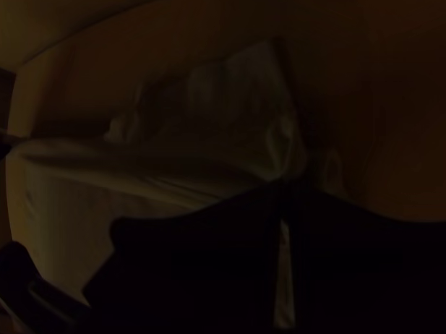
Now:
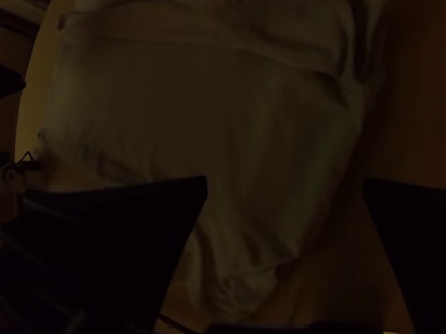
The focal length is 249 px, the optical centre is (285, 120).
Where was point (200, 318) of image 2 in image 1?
out of view
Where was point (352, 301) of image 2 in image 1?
out of view
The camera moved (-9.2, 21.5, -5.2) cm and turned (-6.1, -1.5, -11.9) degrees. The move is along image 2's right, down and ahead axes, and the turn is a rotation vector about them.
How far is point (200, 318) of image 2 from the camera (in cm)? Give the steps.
Same point in image 1: out of view, so can't triangulate
Depth by eye: about 24.6 cm
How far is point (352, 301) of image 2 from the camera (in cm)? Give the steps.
Same point in image 1: out of view, so can't triangulate
Depth by eye: about 22.1 cm
